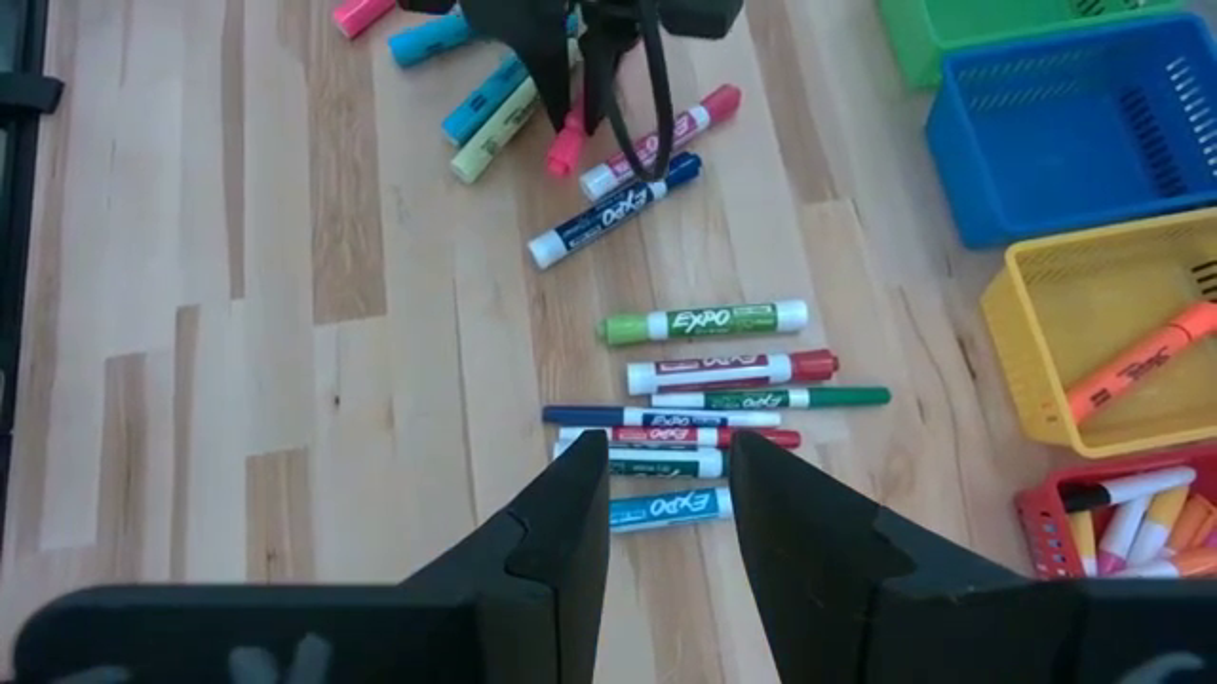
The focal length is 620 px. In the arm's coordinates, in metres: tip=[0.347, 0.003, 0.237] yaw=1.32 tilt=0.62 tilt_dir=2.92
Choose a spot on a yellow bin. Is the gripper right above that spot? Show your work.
Yellow bin: pixel (1029, 361)
Spot straight below the gripper: (639, 491)
Offset right in the picture ≈ 0.206 m
Offset up in the picture ≈ 0.066 m
Picture right, in the arm's axes = (cos(yaw), sin(yaw)) = (cos(1.32), sin(1.32)) = (0.248, 0.969)
Picture up, in the arm's axes = (-sin(yaw), cos(yaw)) = (-0.969, 0.248)
Move = offset right * picture right + offset up * picture up = 0.206 * (0.248, 0.969) + 0.066 * (-0.969, 0.248) = (-0.013, 0.216) m
New position = tip + move = (0.347, 0.003) + (-0.013, 0.216) = (0.334, 0.219) m
Distance to move = sqrt((-0.013)^2 + 0.216^2) = 0.216 m
Lined up (within 0.02 m)? 0.216 >= 0.02, so no
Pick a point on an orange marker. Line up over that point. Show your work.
Orange marker: pixel (1141, 371)
Spot straight below the gripper: (639, 491)
Offset right in the picture ≈ 0.280 m
Offset up in the picture ≈ 0.064 m
Picture right, in the arm's axes = (cos(yaw), sin(yaw)) = (cos(1.32), sin(1.32)) = (0.248, 0.969)
Picture up, in the arm's axes = (-sin(yaw), cos(yaw)) = (-0.969, 0.248)
Move = offset right * picture right + offset up * picture up = 0.280 * (0.248, 0.969) + 0.064 * (-0.969, 0.248) = (0.007, 0.287) m
New position = tip + move = (0.347, 0.003) + (0.007, 0.287) = (0.354, 0.290) m
Distance to move = sqrt(0.007^2 + 0.287^2) = 0.287 m
Lined up before the move (within 0.02 m)? 0.287 >= 0.02, so no
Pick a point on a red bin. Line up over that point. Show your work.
Red bin: pixel (1056, 523)
Spot straight below the gripper: (639, 491)
Offset right in the picture ≈ 0.202 m
Offset up in the picture ≈ -0.016 m
Picture right, in the arm's axes = (cos(yaw), sin(yaw)) = (cos(1.32), sin(1.32)) = (0.248, 0.969)
Picture up, in the arm's axes = (-sin(yaw), cos(yaw)) = (-0.969, 0.248)
Move = offset right * picture right + offset up * picture up = 0.202 * (0.248, 0.969) + (-0.016) * (-0.969, 0.248) = (0.066, 0.192) m
New position = tip + move = (0.347, 0.003) + (0.066, 0.192) = (0.413, 0.195) m
Distance to move = sqrt(0.066^2 + 0.192^2) = 0.203 m
Lined up before the move (within 0.02 m)? 0.203 >= 0.02, so no
